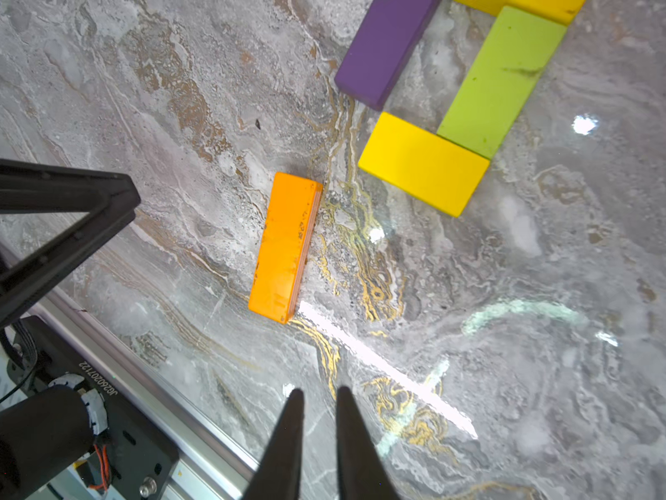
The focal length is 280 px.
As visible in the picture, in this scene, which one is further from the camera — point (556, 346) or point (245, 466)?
point (245, 466)

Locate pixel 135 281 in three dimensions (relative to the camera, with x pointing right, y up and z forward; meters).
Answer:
(-0.164, -0.024, 0.224)

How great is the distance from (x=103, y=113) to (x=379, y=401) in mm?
291

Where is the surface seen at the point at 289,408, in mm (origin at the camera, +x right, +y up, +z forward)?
(-13, -44, 84)

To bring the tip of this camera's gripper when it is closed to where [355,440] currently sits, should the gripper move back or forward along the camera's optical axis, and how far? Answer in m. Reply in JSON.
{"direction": "back", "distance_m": 0.024}

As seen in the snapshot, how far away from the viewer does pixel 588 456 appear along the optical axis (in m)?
0.162

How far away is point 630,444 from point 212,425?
0.262m

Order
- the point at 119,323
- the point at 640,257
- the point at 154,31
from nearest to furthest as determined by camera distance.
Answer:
the point at 640,257, the point at 154,31, the point at 119,323

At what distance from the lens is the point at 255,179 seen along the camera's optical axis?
19.0 centimetres

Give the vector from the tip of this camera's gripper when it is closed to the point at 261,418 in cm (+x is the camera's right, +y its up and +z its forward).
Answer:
(-4.9, -6.9, 11.3)

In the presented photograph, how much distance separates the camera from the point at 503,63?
137 millimetres

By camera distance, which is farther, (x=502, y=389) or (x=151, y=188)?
(x=151, y=188)

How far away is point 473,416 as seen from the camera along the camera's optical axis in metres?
0.174

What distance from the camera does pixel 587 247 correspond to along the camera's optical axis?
0.151 meters

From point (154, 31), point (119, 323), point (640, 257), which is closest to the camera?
point (640, 257)

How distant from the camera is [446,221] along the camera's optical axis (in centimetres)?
16.5

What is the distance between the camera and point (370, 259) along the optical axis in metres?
0.178

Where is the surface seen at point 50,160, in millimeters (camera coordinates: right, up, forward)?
(-251, 74, 233)

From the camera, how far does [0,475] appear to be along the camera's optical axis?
0.590ft

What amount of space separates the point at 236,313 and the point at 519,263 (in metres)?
0.182

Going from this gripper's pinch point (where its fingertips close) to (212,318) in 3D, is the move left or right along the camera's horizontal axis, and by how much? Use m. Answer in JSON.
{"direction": "left", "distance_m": 0.087}

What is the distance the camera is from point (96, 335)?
0.242 meters

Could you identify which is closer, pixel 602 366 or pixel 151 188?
pixel 602 366

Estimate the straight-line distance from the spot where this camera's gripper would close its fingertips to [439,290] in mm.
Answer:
104

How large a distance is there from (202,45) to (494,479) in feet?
1.049

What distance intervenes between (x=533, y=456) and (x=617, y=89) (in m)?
0.184

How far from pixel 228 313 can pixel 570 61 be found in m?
0.243
